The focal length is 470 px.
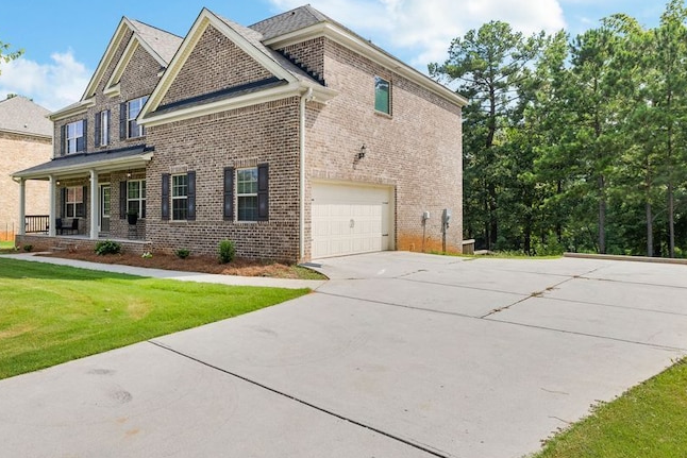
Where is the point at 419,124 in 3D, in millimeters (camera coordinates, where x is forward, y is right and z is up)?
(18125, 2676, 3933)

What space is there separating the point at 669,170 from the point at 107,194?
25.2 m

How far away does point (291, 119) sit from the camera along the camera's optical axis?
12083mm

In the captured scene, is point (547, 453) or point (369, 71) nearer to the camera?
point (547, 453)

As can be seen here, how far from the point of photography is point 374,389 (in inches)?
169

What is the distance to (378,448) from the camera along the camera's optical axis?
3276 millimetres

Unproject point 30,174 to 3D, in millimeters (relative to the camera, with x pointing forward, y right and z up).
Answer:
(18672, -13981, 2424)

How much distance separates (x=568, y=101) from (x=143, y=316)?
94.2ft

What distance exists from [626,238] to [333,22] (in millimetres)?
24209

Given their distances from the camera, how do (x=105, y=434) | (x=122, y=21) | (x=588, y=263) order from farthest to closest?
(x=122, y=21)
(x=588, y=263)
(x=105, y=434)

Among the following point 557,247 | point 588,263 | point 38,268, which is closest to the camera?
point 38,268

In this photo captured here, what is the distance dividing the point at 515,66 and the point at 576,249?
12739 millimetres

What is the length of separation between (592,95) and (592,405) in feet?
86.9

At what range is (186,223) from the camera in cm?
1417

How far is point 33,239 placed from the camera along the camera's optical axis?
18372 millimetres

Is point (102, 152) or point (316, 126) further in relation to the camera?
point (102, 152)

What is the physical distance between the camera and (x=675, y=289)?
31.8 ft

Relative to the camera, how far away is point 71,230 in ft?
67.5

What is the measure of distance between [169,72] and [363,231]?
333 inches

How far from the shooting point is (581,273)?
1186 centimetres

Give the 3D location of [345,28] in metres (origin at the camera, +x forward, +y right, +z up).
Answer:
(13.67, -0.05, 5.88)

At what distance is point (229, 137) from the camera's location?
13205mm

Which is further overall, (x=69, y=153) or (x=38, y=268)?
(x=69, y=153)
